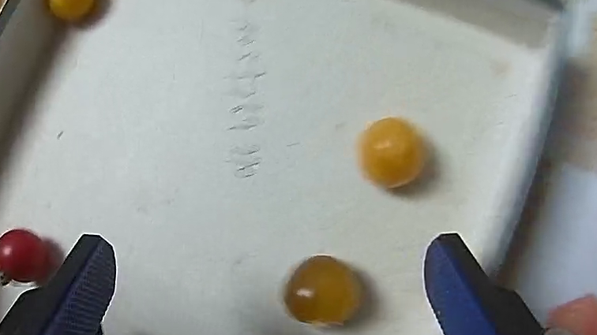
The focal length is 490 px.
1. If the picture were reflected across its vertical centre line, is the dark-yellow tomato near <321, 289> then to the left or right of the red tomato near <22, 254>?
left
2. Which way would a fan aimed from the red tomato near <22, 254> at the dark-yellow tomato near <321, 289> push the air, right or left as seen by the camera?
right
